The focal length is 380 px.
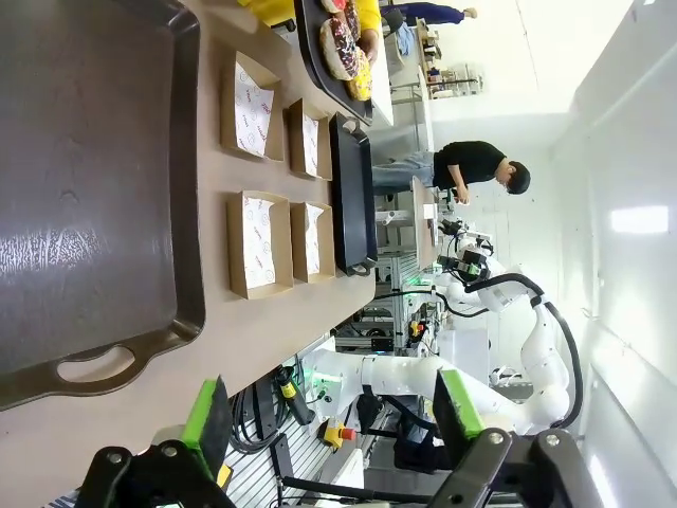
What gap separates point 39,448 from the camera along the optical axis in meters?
0.216

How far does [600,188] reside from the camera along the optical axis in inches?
113.24

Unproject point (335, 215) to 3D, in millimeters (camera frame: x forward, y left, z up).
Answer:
(867, 4, 98)

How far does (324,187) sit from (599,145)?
318.0 cm

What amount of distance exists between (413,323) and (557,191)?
2778mm

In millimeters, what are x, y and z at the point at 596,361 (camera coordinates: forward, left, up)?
(3094, -2565, -1019)

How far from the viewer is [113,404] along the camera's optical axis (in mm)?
301

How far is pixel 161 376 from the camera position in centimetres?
36.7

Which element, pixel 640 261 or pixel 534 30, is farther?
pixel 534 30

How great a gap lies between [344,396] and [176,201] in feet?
2.677

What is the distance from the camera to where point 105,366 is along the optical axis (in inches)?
11.61

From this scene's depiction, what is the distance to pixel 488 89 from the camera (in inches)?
156.50

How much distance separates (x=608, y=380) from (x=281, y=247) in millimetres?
3556

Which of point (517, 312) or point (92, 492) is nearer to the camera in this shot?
point (92, 492)

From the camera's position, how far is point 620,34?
6.135 feet

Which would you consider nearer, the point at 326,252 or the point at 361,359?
the point at 326,252

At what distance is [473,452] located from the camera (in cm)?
8.6

